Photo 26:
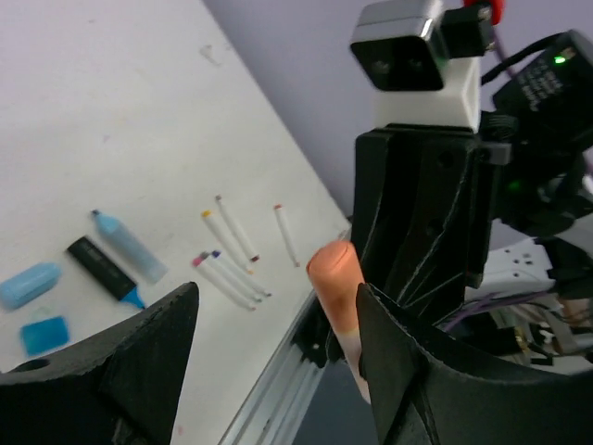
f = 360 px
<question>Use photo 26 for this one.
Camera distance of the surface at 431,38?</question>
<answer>0.153 metres</answer>
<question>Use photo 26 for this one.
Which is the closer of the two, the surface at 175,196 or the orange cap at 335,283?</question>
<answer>the orange cap at 335,283</answer>
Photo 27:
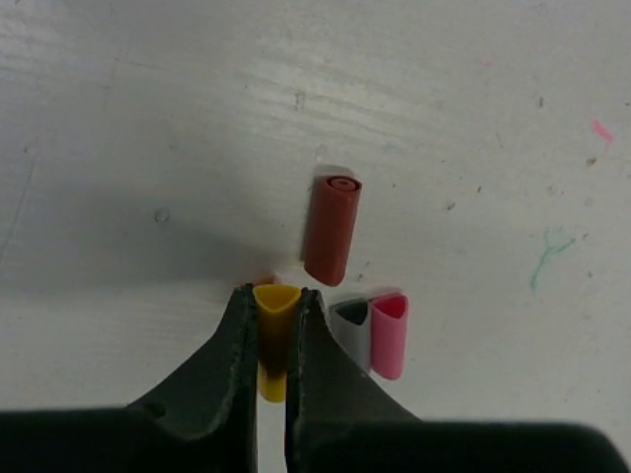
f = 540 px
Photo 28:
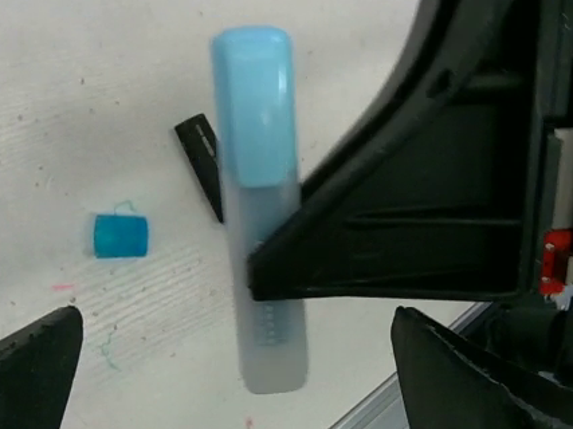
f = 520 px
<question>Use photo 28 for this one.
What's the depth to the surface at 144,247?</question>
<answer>0.325 metres</answer>
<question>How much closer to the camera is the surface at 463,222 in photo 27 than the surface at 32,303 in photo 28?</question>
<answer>0.125 metres</answer>
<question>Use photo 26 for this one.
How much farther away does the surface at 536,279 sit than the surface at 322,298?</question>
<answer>0.307 metres</answer>
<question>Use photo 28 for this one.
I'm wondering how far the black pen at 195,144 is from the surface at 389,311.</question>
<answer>0.234 metres</answer>
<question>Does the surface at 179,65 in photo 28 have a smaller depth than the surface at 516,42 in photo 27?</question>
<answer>no</answer>
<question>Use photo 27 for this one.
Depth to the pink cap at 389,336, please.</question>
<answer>0.179 metres</answer>
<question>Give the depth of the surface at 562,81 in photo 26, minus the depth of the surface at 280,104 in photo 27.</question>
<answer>0.060 metres</answer>
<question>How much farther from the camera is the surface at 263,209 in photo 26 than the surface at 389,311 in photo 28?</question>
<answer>0.142 metres</answer>
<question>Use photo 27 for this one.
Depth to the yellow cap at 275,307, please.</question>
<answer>0.131 metres</answer>
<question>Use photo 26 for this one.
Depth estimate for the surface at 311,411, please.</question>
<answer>0.516 metres</answer>
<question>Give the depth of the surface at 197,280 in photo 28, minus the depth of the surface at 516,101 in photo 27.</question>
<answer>0.207 metres</answer>
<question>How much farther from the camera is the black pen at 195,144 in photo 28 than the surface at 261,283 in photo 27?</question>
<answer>0.187 metres</answer>
